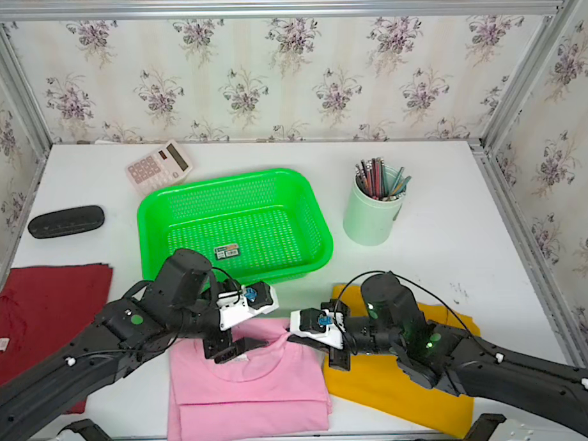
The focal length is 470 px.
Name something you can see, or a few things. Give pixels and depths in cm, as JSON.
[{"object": "black oval case", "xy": [69, 220], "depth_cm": 103.7}]
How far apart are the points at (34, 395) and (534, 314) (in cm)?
91.1
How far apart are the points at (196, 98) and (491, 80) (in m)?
0.726
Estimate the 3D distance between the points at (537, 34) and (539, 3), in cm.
8.4
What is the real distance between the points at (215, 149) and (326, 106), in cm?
31.0
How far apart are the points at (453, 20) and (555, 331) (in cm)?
67.6
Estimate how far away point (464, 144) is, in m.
1.246
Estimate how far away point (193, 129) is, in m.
1.245
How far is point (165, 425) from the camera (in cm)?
79.8
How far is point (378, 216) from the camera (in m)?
0.980
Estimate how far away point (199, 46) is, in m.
1.077
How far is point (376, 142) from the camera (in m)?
1.273
